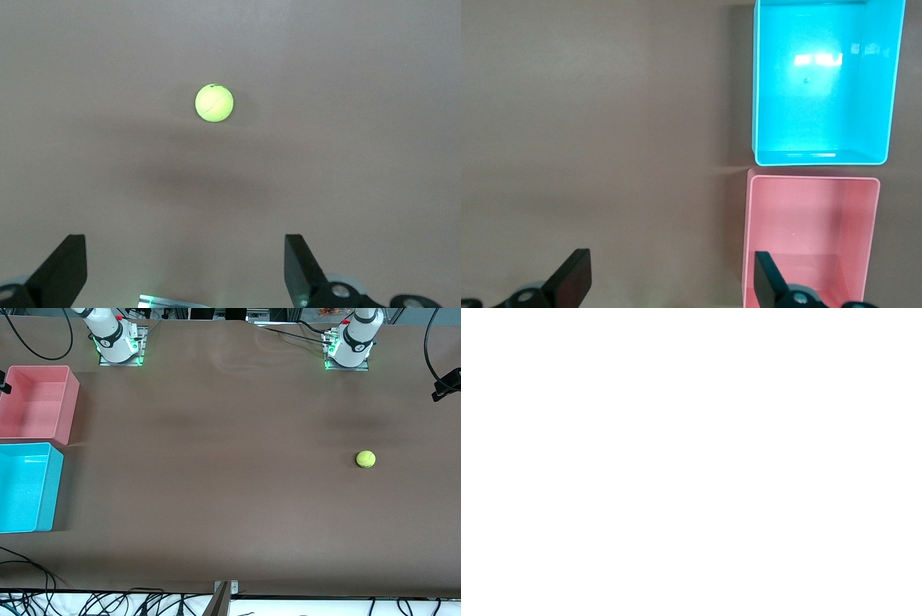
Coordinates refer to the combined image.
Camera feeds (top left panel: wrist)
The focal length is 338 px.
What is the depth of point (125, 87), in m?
0.617
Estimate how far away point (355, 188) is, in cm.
64.0
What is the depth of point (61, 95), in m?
0.623
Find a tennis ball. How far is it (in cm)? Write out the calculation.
Pixel: (214, 102)
Edges: (194, 102), (233, 102)
Size in the image = 233 - 194 = 39 px
Real size ≈ 6.8 cm
Distance from the camera = focal length * real size / size in the image = 338 * 6.8 / 39 = 58.9 cm
